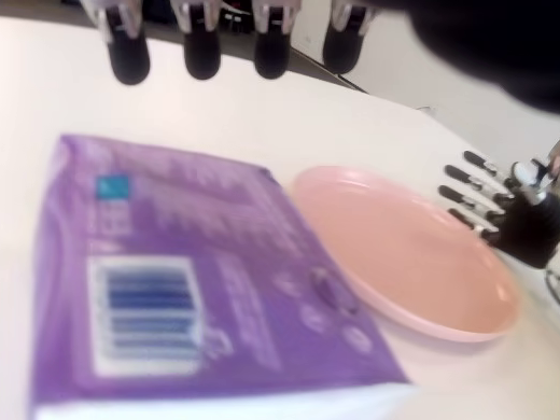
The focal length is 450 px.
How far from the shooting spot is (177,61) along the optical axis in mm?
608

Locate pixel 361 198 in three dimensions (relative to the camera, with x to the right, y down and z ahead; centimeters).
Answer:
(6.6, -0.9, 36.5)

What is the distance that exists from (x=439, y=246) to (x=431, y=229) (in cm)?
1.9

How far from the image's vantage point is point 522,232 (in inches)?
14.96

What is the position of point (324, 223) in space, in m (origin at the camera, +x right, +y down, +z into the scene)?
(0.030, 0.009, 0.308)

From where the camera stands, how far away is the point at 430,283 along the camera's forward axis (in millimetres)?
303

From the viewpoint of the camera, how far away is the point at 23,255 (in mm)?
194

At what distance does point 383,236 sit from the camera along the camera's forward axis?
335 millimetres

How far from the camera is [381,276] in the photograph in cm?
28.8

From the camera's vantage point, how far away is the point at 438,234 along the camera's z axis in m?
0.37

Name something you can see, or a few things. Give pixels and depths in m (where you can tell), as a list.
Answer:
- plate [406, 270]: 0.309 m
- pack [179, 282]

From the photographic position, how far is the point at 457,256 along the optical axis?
34.8 cm
